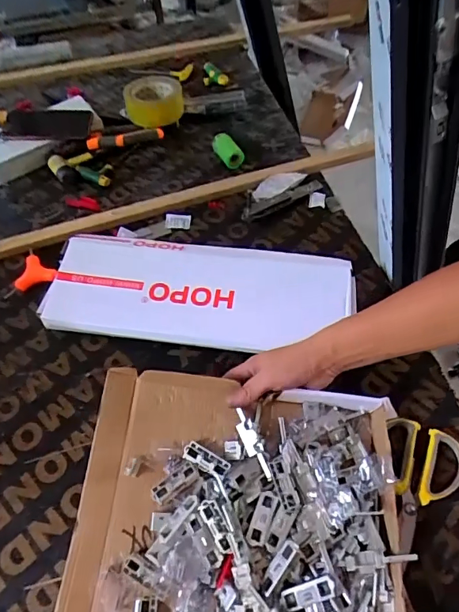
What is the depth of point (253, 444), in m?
0.490
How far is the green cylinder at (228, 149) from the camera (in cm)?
80.2
